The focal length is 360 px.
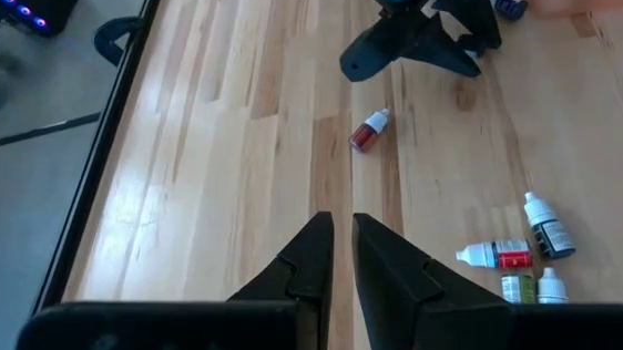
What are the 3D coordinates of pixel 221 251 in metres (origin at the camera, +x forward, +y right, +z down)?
(0.361, -0.090, 0.077)

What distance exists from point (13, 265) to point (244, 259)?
6.854ft

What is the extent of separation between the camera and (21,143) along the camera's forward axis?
231.9cm

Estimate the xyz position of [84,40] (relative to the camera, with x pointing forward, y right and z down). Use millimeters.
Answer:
(2613, -1667, -990)

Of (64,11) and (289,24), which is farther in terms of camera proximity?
(64,11)

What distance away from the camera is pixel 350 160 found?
345 mm

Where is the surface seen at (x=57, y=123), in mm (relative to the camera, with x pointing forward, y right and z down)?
(2244, -1601, -324)

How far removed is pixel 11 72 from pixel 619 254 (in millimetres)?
3855

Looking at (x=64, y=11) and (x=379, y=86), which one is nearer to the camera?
(x=379, y=86)

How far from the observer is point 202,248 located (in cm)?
37.1

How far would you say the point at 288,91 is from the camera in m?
0.417

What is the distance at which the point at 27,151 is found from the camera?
224.3 cm

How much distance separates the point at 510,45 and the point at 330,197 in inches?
8.60

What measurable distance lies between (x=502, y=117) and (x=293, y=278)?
0.972 ft

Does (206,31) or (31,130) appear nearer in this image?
(206,31)

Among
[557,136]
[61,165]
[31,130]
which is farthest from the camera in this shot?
[31,130]

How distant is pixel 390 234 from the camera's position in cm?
9.1

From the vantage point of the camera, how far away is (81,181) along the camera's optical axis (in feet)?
1.583

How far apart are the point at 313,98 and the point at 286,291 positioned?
1.155ft

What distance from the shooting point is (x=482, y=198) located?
28.2cm

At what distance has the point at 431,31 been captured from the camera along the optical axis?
0.305 m

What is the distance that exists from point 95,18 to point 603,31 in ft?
10.616

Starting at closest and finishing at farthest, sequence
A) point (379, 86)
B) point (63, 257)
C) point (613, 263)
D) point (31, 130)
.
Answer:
point (613, 263) → point (379, 86) → point (63, 257) → point (31, 130)
